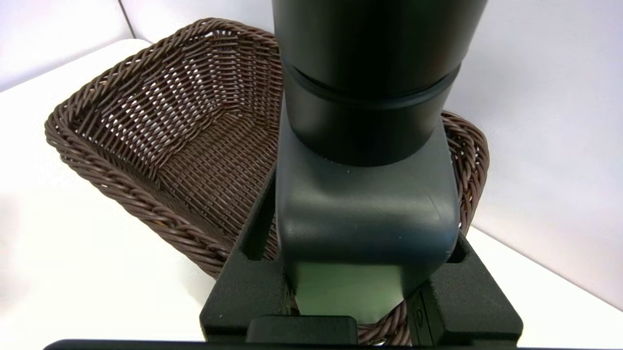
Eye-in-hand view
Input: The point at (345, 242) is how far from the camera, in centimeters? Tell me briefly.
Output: Close to 6.1 centimetres.
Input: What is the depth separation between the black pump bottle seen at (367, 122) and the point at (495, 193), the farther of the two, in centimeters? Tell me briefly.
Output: 22.0 centimetres more distance.
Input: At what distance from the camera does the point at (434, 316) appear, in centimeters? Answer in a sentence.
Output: It's about 7.3 centimetres away.
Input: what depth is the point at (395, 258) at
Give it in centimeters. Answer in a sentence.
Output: The depth is 6.3 centimetres.
